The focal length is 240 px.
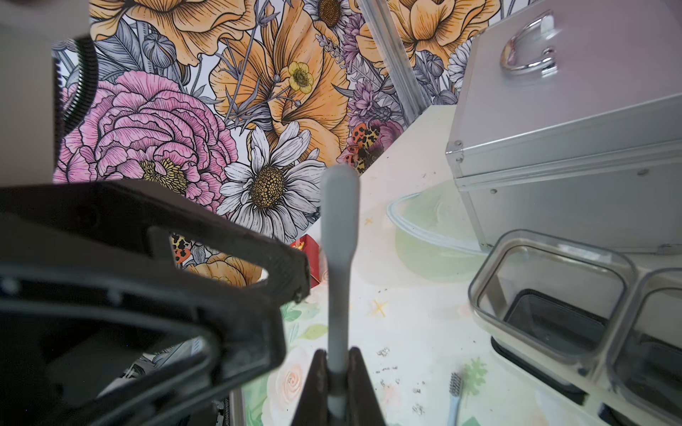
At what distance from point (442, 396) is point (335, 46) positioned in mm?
637

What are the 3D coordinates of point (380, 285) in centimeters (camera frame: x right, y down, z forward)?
(7.3, 9.4, 38.2)

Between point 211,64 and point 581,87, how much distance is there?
1.831ft

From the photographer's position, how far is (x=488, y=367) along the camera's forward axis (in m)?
0.24

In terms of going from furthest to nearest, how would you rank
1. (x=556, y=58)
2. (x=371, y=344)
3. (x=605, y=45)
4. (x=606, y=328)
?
(x=371, y=344)
(x=556, y=58)
(x=605, y=45)
(x=606, y=328)

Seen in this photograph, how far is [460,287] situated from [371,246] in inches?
6.67

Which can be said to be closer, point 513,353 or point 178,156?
point 513,353

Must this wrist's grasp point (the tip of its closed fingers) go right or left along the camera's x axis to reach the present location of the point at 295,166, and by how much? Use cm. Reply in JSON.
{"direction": "left", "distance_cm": 10.2}

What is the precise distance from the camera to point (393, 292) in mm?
361

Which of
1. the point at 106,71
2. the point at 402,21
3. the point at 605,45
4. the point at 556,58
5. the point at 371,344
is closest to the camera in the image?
the point at 605,45

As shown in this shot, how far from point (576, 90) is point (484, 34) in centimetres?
19.9

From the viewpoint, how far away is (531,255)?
0.625 feet

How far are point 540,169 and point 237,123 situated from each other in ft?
1.75

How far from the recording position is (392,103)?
664 mm

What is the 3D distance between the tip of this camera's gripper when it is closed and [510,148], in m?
0.22

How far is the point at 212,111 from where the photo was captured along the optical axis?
1.646ft

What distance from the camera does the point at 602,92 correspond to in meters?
0.17

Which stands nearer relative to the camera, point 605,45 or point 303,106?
point 605,45

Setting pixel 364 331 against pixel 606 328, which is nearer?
pixel 606 328

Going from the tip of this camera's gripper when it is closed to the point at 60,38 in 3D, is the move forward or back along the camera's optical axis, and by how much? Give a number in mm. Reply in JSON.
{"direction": "back", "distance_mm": 19}

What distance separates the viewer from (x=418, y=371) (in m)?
0.28

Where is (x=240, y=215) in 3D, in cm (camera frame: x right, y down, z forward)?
(-23.8, -1.6, 60.2)

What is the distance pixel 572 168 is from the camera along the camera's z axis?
19.5 cm

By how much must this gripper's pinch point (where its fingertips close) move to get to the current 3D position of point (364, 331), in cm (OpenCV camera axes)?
(4.3, 9.9, 25.5)

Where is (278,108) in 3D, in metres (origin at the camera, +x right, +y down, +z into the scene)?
(-0.130, -0.245, 0.550)

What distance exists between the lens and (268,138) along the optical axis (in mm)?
564

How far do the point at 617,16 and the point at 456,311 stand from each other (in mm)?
294
